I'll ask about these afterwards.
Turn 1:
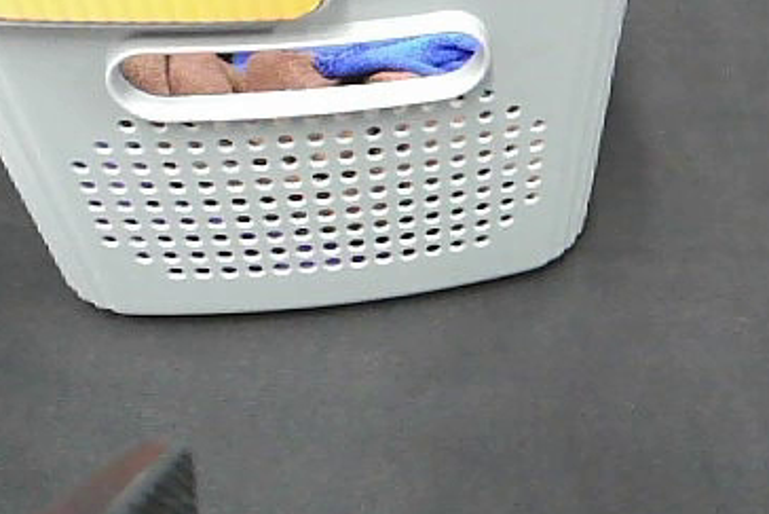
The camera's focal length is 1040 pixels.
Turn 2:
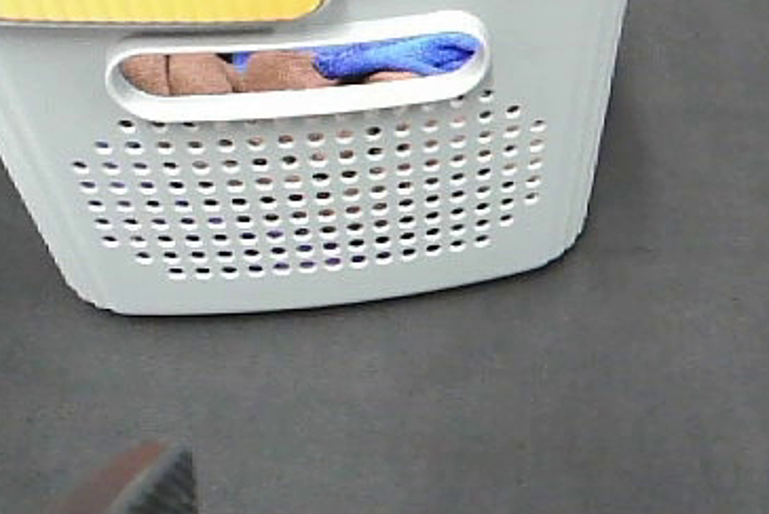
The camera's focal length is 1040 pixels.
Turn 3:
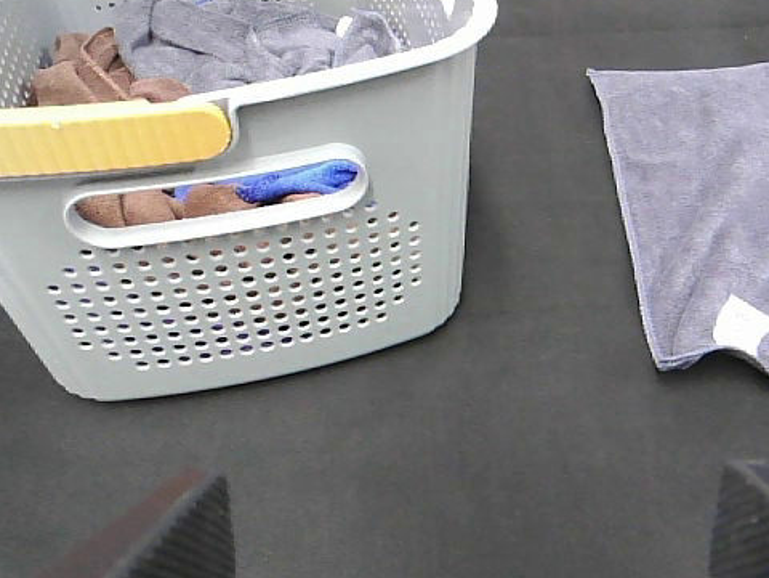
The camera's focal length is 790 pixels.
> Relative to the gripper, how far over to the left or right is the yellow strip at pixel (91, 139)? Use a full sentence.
The TCP must translate sideways to align with the yellow strip at pixel (91, 139), by 0.133 m to the left.
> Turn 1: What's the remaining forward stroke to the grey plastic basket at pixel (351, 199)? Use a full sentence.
The along-axis distance from the fingertips to the grey plastic basket at pixel (351, 199) works out to 0.270 m.
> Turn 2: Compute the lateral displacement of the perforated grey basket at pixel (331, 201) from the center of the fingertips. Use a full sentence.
The lateral shift required before the jaws line up with the perforated grey basket at pixel (331, 201) is 0.057 m to the left.
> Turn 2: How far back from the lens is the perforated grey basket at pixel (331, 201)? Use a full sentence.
The range from the camera to the perforated grey basket at pixel (331, 201) is 0.390 m.
